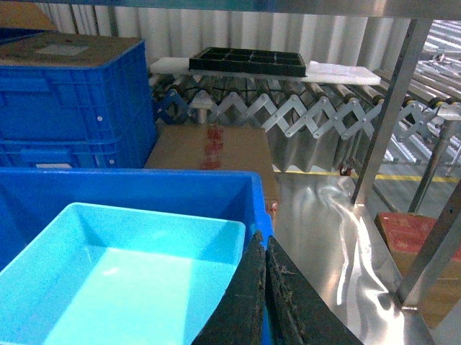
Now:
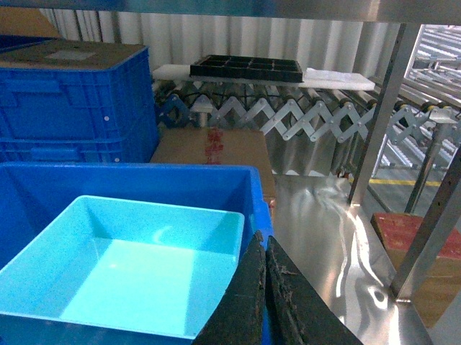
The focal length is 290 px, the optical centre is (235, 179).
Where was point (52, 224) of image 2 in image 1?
[41, 235]
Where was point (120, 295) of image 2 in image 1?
[114, 310]
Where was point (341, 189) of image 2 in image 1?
[344, 188]
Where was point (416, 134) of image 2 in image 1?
[423, 131]
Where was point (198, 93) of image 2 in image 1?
[197, 88]
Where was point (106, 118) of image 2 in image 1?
[99, 118]
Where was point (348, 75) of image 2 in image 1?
[352, 69]
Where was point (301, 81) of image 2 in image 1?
[304, 75]
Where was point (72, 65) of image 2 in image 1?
[62, 61]
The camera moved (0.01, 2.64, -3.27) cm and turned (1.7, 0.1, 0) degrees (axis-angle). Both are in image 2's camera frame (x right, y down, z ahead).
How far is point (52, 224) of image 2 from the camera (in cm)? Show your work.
Same point in image 1: (41, 235)
Lens distortion: small
Corrected for the turn = (41, 235) rotated by (-1.7, -0.1, 0) degrees = (39, 244)
Shift in y = 244 − 224 = 20 px
Pixels from centre = 244 − 179 = 65 px
Depth = (focal length × move down − pixels from centre × move ahead) / shift = (290 × 2.64 − 65 × (-3.27)) / 20 = (765.6 − (-212.55)) / 20 = 978.15 / 20 = 48.9 cm
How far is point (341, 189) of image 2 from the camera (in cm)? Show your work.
Same point in image 1: (344, 188)
Lens distortion: small
Corrected for the turn = (344, 188) rotated by (-1.7, -0.1, 0) degrees = (344, 197)
Shift in y = 197 − 189 = 8 px, too small to triangulate
Depth ≈ 112.6 cm
